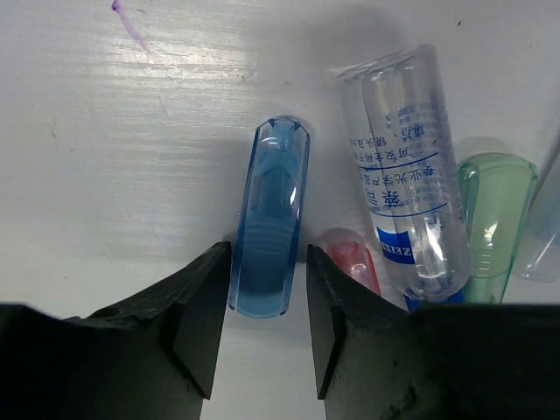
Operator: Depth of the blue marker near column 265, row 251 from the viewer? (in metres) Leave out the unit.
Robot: 0.135
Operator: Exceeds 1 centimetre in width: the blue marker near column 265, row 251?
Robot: yes
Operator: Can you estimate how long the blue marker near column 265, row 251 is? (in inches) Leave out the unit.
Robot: 3.3
